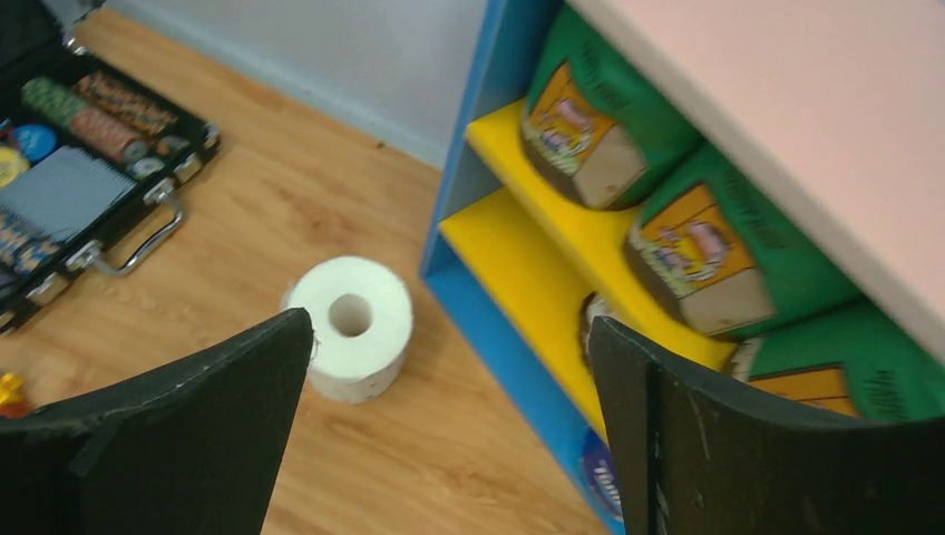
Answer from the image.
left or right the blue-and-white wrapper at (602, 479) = Right.
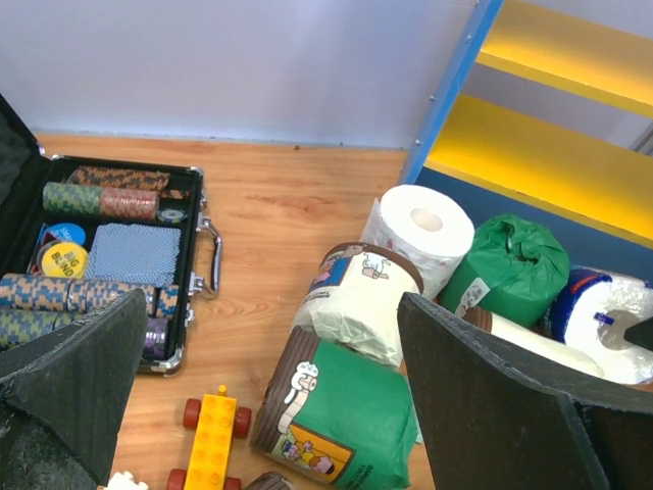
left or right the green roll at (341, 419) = Right.
